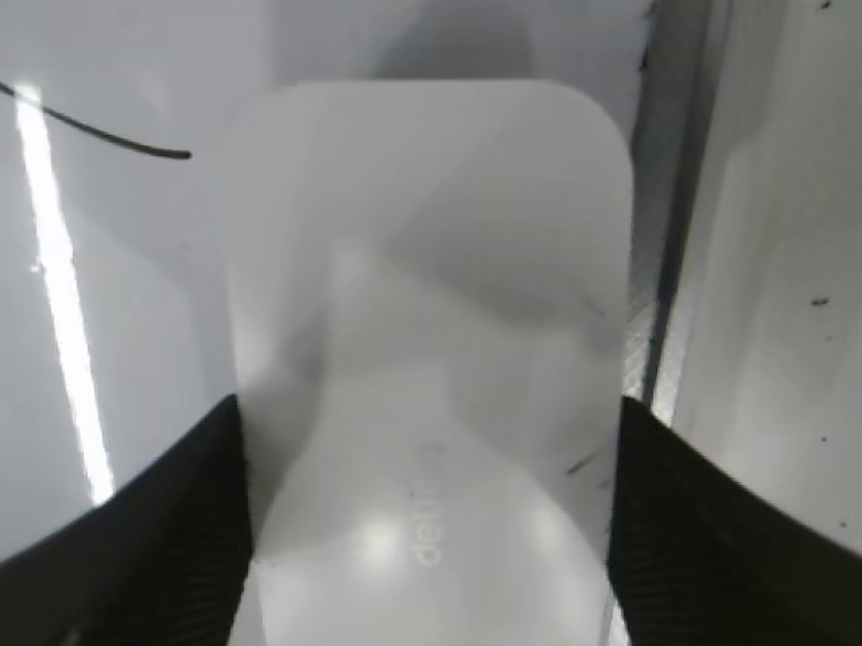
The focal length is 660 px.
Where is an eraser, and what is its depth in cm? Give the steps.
Position in the image: (431, 298)
Opposite edges: (236, 363), (621, 363)
Span in the image = 621 − 236 = 385 px
True span ≈ 6.0 cm
Distance = focal length × true span / span in the image = 660 × 6.0 / 385 = 10.3 cm
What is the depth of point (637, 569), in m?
0.10
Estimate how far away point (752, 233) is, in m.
0.14
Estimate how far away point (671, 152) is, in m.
0.13
